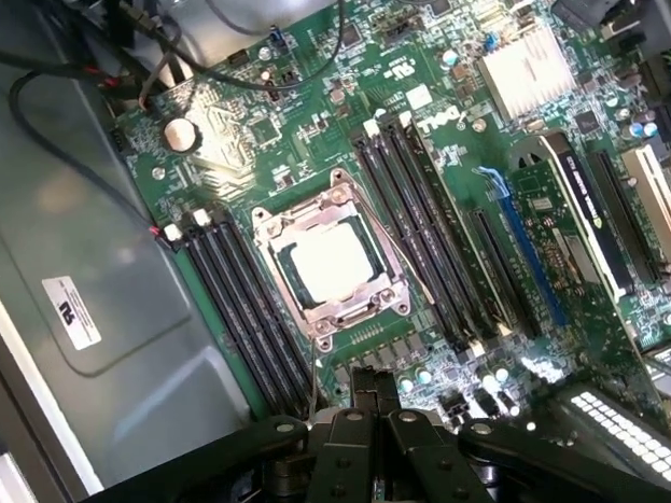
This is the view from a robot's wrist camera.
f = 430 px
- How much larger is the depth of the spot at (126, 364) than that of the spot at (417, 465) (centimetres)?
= 10.2
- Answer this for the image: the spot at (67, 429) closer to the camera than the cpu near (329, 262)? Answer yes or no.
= Yes.
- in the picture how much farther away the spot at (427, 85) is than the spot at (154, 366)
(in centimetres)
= 5.9
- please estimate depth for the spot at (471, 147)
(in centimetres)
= 26.5
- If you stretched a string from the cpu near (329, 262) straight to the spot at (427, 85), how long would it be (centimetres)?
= 12.5
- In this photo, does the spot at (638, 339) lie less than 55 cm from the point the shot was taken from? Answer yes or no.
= Yes.
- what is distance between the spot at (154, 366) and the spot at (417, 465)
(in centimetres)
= 16.0
